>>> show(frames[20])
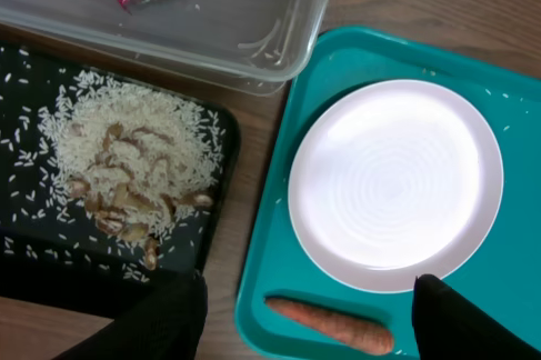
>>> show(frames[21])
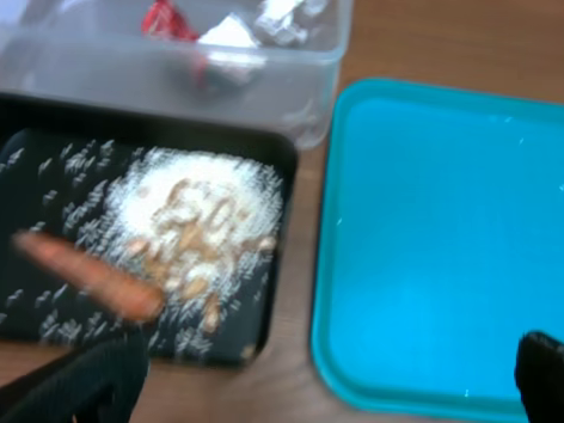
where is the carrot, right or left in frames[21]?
left
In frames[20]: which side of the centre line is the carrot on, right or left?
right
